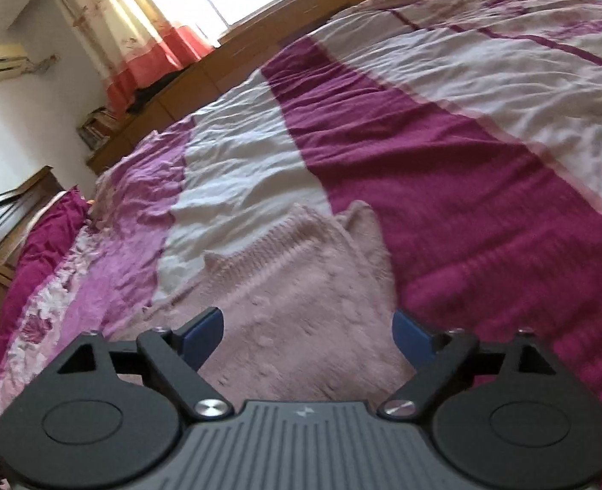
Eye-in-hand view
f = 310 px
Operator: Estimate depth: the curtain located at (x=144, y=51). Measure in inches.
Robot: 74.6 in
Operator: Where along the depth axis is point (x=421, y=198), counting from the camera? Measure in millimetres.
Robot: 250 mm
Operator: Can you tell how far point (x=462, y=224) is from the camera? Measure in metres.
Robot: 0.210 m
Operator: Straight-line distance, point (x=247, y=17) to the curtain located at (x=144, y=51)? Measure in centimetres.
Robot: 90.3 cm
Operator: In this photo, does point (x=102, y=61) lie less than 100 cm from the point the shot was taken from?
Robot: no
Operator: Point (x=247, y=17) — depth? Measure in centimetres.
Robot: 214.7 cm
